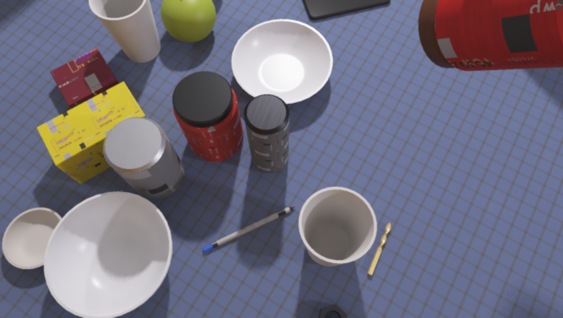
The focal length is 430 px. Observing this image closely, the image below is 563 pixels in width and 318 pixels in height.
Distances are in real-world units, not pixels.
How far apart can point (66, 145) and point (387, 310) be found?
1.496 feet

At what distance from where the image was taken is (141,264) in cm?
55.8

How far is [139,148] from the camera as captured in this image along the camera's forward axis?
1.656 feet

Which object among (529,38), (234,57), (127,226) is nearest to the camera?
(529,38)

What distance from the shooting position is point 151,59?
0.682 m

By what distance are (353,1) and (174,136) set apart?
0.368 metres

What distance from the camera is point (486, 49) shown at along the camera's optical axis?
263 mm

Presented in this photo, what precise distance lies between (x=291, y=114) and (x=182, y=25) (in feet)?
0.687

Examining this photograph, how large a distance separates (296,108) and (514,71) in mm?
346

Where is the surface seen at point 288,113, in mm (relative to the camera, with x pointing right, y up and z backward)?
(8, 52, -497)

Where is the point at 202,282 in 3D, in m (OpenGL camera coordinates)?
(-0.101, -0.159, -0.553)

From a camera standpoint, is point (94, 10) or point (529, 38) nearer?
point (529, 38)

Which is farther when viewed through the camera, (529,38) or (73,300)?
(73,300)

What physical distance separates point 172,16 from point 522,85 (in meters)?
0.541

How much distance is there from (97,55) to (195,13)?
0.163m

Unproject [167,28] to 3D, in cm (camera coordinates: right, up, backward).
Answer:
(-17.3, 19.8, -65.3)

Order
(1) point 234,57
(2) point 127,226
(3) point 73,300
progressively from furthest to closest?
(1) point 234,57 → (2) point 127,226 → (3) point 73,300

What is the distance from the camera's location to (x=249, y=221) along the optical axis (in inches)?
22.94

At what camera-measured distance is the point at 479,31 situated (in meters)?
0.259

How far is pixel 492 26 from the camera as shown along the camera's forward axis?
0.251m

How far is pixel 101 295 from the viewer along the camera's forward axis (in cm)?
53.4

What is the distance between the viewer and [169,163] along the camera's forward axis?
1.760 ft

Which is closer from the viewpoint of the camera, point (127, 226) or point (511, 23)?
point (511, 23)
